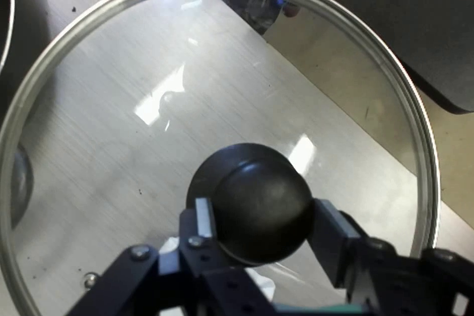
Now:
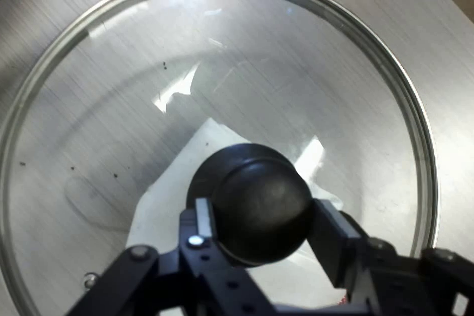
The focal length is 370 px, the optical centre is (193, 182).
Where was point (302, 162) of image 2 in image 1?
hidden
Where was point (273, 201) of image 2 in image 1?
moved
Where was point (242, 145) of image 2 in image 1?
moved
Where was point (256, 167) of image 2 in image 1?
moved
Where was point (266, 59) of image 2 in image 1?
hidden
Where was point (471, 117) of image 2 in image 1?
[377, 210]
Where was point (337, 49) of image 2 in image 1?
hidden
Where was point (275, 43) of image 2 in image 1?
hidden
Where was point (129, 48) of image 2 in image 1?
[115, 180]
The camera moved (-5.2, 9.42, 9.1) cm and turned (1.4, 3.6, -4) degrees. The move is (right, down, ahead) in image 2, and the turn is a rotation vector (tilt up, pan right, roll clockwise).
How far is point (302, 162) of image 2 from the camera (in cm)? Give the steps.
Same point in image 1: hidden, so can't triangulate
Estimated depth ≈ 26.2 cm
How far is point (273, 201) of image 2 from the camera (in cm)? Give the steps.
Same point in image 1: it moved, so can't triangulate
Estimated depth ≈ 15.5 cm
